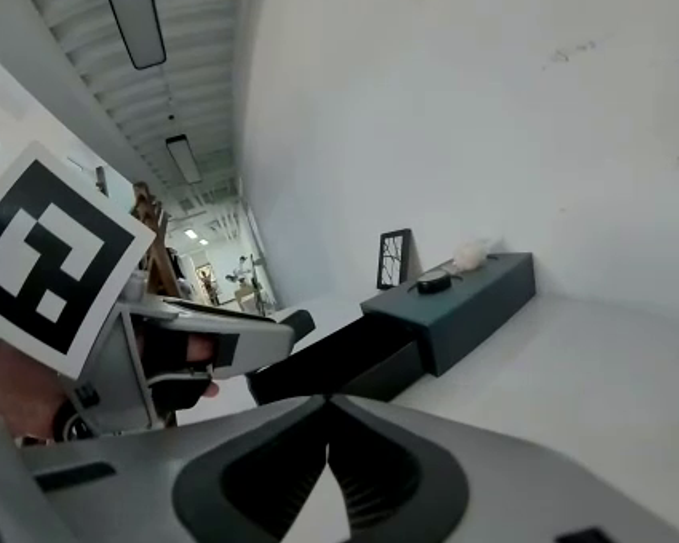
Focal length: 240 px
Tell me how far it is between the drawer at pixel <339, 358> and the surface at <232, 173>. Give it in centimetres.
341.8cm.
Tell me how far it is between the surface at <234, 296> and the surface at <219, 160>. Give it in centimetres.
191.1cm.
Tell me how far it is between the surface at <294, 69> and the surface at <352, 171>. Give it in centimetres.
50.1cm.
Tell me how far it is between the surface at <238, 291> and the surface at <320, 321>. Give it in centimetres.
304.9cm.
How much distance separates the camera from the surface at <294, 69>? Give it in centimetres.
73.8cm.
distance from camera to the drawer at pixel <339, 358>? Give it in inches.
13.4in.
